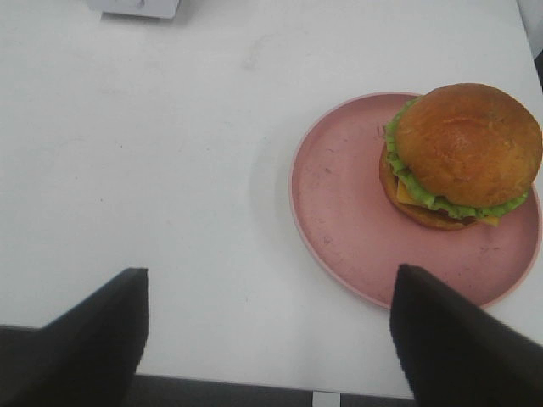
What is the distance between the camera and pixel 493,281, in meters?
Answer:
0.342 meters
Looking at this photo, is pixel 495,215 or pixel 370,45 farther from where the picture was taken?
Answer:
pixel 370,45
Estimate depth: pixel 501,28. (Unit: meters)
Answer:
0.497 meters
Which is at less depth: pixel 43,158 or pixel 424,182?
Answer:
pixel 424,182
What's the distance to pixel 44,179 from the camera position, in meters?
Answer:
0.369 meters
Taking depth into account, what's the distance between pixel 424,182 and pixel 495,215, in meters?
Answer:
0.060 meters
